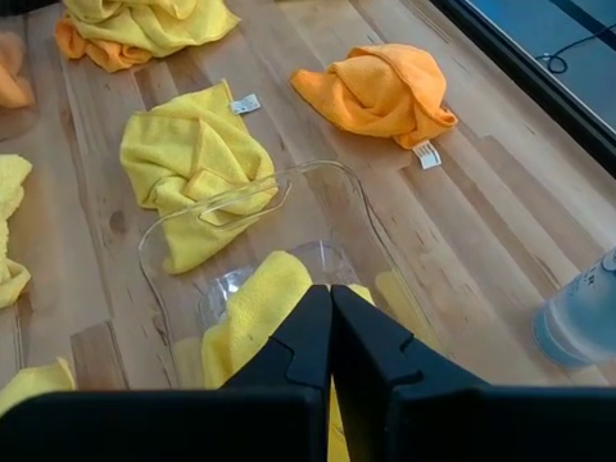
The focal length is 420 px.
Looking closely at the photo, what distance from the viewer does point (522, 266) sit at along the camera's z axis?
1.261 feet

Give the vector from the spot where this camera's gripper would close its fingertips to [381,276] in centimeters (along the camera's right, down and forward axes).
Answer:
(6.1, 2.3, 27.7)

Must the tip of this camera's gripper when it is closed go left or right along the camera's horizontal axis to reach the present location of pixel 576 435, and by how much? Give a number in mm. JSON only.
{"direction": "right", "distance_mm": 16}

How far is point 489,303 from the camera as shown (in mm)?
370

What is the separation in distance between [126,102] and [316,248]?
0.318 m

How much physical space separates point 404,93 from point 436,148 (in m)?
0.074

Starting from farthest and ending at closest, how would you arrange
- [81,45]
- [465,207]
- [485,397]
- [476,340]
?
[81,45] → [465,207] → [476,340] → [485,397]

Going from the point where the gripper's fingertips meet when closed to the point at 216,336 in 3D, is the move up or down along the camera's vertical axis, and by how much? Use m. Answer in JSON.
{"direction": "down", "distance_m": 0.065}

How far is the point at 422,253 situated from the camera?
396 mm

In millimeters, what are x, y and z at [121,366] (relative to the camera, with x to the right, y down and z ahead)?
(-165, 119, 358)

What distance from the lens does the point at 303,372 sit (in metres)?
0.062

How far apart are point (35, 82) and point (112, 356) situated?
40.9 centimetres

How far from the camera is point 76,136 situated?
49.2 cm

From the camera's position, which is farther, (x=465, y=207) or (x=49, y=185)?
(x=49, y=185)

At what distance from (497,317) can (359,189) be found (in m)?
0.176

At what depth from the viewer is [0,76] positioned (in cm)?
48.5

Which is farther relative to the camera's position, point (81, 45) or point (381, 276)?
point (81, 45)

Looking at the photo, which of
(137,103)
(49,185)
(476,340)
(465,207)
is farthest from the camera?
(137,103)

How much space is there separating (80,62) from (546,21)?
6.531 feet

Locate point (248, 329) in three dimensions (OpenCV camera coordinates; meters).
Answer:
(-0.044, 0.072, 0.304)

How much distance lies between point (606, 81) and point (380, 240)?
176.0cm

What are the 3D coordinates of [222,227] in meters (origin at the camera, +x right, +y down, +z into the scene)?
(-0.082, -0.003, 0.398)

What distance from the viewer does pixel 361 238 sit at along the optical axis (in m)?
0.407

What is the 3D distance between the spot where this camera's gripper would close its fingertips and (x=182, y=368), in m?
0.289

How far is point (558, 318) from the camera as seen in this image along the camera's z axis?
1.035 feet

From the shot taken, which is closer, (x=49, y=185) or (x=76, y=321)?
(x=76, y=321)

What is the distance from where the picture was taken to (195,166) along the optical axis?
0.414 metres
